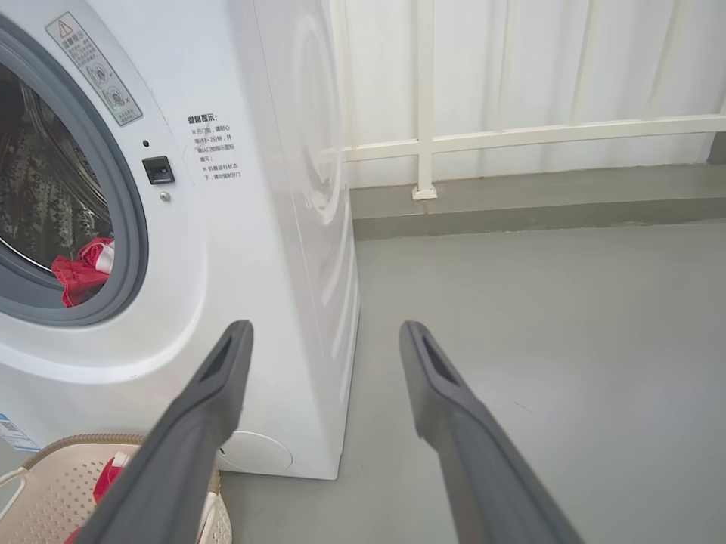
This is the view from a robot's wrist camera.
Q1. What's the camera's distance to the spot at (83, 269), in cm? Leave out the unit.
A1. 43.7

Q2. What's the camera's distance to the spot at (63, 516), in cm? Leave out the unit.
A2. 42.6

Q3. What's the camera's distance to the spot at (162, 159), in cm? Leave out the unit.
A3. 27.7

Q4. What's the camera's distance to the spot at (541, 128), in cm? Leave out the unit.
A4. 112.0

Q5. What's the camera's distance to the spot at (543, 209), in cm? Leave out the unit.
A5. 108.0

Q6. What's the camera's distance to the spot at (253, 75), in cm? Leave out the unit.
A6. 24.9

